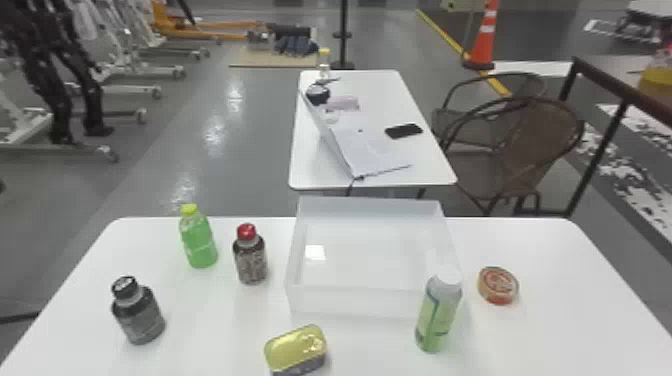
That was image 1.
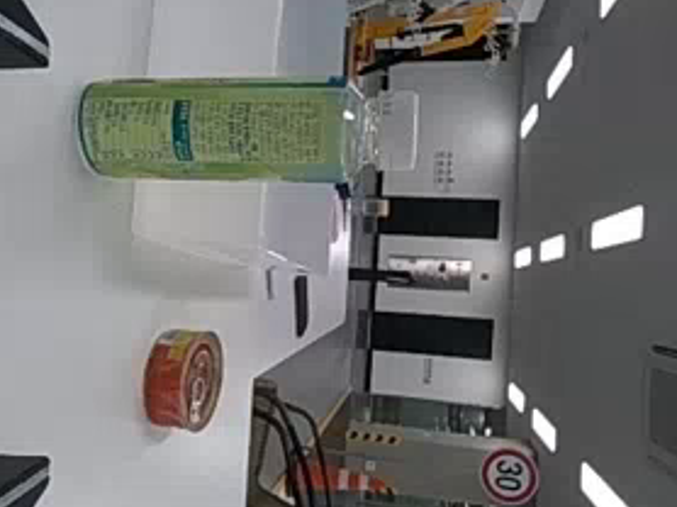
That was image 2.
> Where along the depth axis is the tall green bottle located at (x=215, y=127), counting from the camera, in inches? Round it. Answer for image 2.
10
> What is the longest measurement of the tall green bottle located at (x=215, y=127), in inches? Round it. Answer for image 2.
6
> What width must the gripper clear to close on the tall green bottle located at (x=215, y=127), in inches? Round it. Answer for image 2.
2
